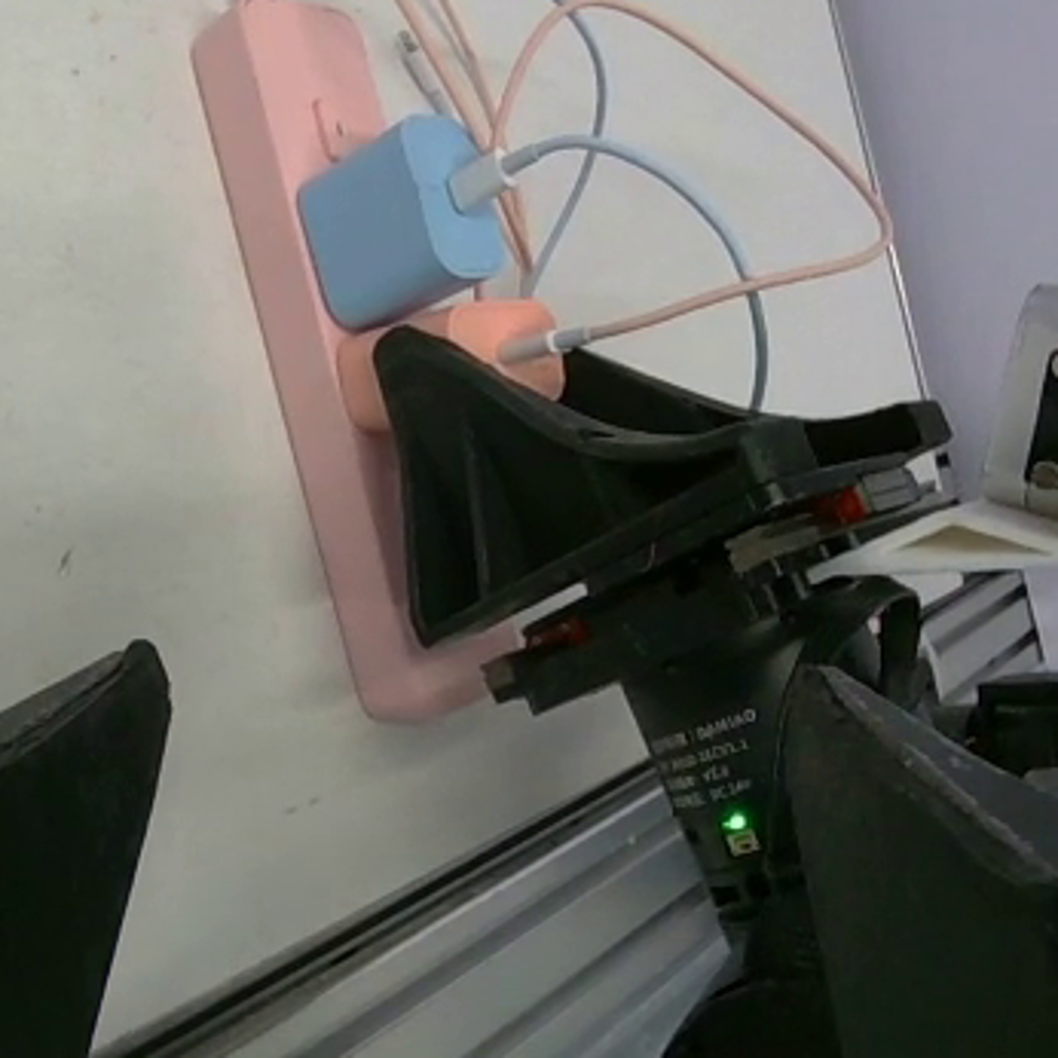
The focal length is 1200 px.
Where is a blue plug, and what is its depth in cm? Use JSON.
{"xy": [392, 246], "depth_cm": 29.7}
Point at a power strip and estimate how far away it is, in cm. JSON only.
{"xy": [285, 62], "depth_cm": 32.0}
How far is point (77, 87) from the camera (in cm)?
30.3
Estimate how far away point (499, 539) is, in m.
0.27
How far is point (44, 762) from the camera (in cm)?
11.1
